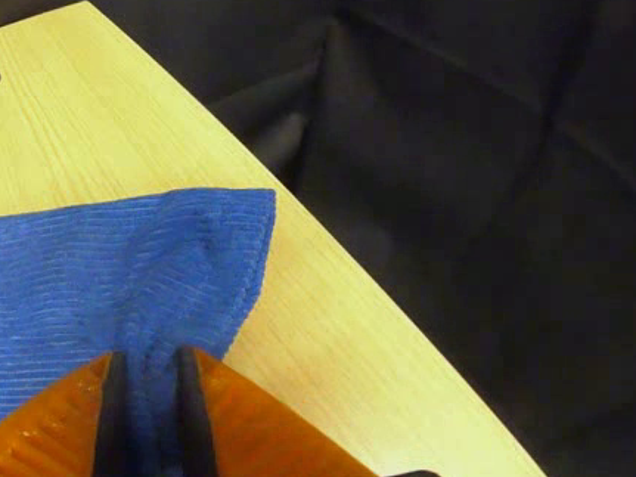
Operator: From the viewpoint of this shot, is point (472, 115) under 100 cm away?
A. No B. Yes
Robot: B
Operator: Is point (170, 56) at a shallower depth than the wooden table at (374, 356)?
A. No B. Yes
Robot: A
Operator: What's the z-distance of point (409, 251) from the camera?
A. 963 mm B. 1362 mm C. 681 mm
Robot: C
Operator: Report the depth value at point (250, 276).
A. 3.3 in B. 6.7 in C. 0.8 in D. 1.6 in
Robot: B
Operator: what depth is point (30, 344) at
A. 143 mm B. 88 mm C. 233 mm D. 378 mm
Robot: A
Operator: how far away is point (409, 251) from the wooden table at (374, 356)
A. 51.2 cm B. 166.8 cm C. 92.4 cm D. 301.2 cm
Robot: A
